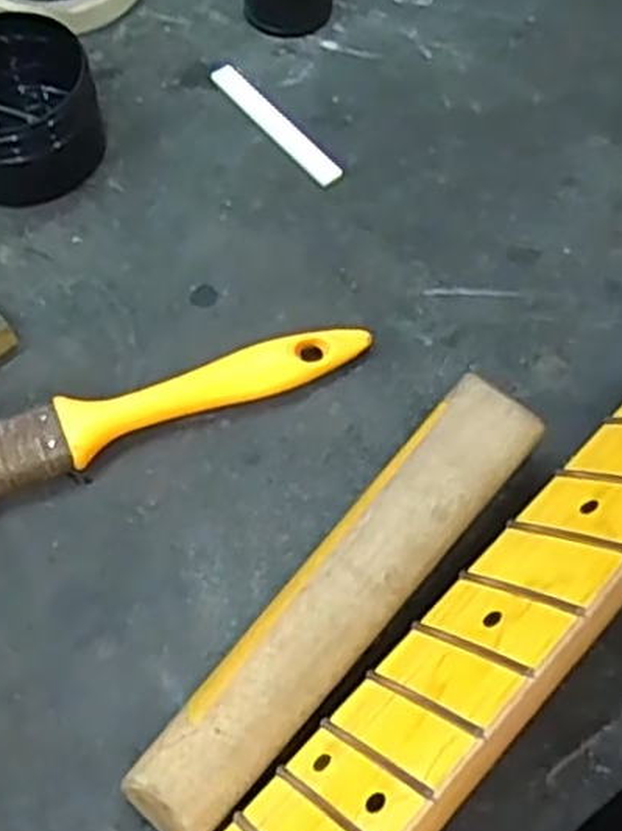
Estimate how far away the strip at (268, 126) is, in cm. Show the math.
Endpoints: (215, 70), (336, 183)
Actual size: about 7.3 cm
Size in pixels = sqrt((336 - 215)^2 + (183 - 70)^2) = 166 px
Focal length: about 890 px
Distance from the camera = focal length * actual size / size in pixels = 890 * 7.3 / 166 = 39.1 cm
